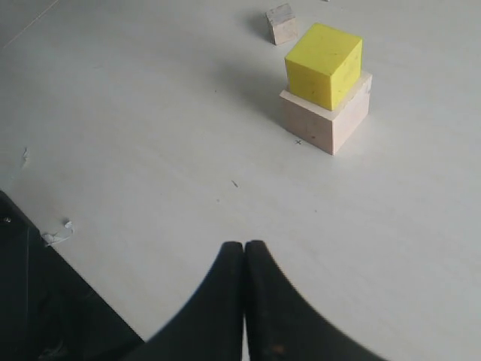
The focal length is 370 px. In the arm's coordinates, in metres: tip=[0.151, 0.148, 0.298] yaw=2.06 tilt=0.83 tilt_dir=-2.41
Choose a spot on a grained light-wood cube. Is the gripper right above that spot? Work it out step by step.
Grained light-wood cube: at (326, 128)
Spot straight below the gripper: (309, 321)
Offset right in the picture ≈ 0.039 m
Offset up in the picture ≈ 0.214 m
Picture right, in the arm's axes = (cos(yaw), sin(yaw)) = (cos(2.06), sin(2.06)) = (-0.470, 0.883)
Picture up, in the arm's axes = (-sin(yaw), cos(yaw)) = (-0.883, -0.470)
Move = offset right · picture right + offset up · picture up = 0.039 · (-0.470, 0.883) + 0.214 · (-0.883, -0.470) = (-0.207, -0.066) m
Target = tip + move = (0.151, 0.148) + (-0.207, -0.066) = (-0.056, 0.082) m
Distance to move = √((-0.207)² + (-0.066)²) = 0.217 m
Lined up (within 0.02 m)? 0.217 ≥ 0.02, so no
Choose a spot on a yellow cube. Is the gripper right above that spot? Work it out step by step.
Yellow cube: at (325, 62)
Spot straight below the gripper: (309, 321)
Offset right in the picture ≈ 0.041 m
Offset up in the picture ≈ 0.248 m
Picture right, in the arm's axes = (cos(yaw), sin(yaw)) = (cos(2.06), sin(2.06)) = (-0.470, 0.883)
Picture up, in the arm's axes = (-sin(yaw), cos(yaw)) = (-0.883, -0.470)
Move = offset right · picture right + offset up · picture up = 0.041 · (-0.470, 0.883) + 0.248 · (-0.883, -0.470) = (-0.238, -0.080) m
Target = tip + move = (0.151, 0.148) + (-0.238, -0.080) = (-0.087, 0.068) m
Distance to move = √((-0.238)² + (-0.080)²) = 0.251 m
Lined up (within 0.02 m)? 0.251 ≥ 0.02, so no
